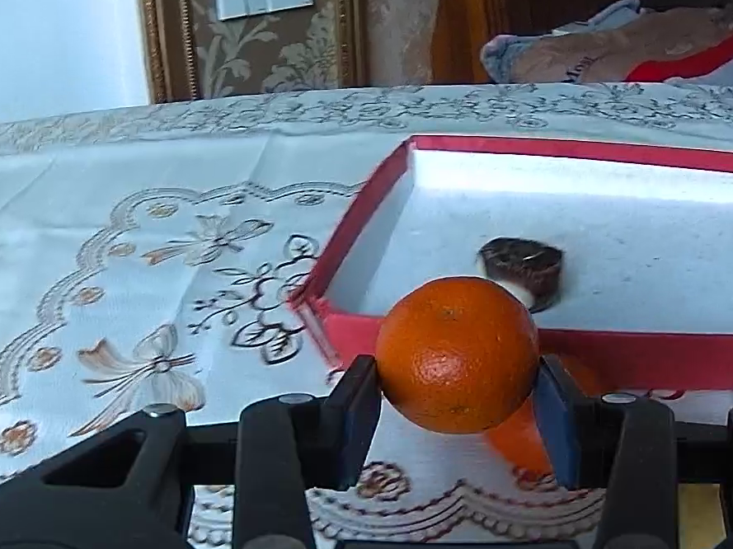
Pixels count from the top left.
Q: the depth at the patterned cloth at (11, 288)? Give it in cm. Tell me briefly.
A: I'd say 28.5 centimeters.
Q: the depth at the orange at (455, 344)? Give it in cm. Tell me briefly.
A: I'd say 14.0 centimeters.
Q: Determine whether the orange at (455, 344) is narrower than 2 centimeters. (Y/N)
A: N
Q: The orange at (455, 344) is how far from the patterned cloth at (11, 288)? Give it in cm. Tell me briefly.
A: About 29.2 centimeters.
